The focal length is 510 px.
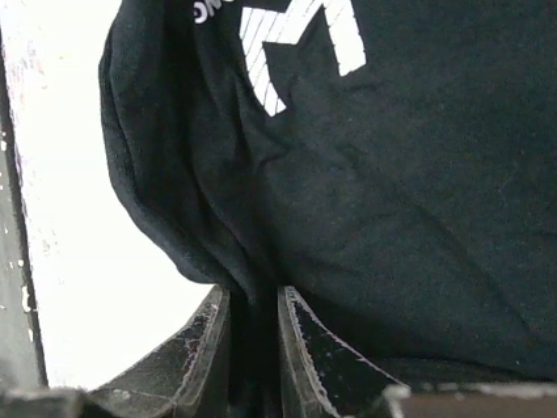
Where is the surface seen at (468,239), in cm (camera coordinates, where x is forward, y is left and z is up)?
(12.0, -4.4, -0.7)

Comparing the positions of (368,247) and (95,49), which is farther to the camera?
(95,49)

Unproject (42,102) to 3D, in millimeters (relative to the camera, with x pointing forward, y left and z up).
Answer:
(199, 93, 42)

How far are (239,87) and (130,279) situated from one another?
0.093m

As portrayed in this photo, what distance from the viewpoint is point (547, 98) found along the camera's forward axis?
0.107 meters

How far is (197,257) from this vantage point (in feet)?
0.460

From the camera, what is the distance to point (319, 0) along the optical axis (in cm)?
12.5

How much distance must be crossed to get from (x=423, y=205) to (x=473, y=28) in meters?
0.040

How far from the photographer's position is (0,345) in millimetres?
254

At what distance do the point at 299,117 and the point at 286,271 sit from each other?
0.140 feet

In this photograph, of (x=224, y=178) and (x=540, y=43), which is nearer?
(x=540, y=43)

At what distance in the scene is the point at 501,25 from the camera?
0.109 metres

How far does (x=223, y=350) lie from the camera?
108 millimetres

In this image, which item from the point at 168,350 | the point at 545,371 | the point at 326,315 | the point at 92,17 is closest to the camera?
the point at 168,350

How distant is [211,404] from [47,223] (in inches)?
6.51

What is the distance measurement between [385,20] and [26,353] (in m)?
0.224

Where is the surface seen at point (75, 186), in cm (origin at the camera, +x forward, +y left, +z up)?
(19.9, 8.0, 0.9)

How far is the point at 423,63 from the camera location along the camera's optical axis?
11.7 cm

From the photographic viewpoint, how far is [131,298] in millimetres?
195

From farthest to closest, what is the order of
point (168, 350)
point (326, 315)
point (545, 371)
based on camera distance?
point (326, 315) > point (545, 371) > point (168, 350)

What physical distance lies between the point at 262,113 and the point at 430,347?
0.245 ft

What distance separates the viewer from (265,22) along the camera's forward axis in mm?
133
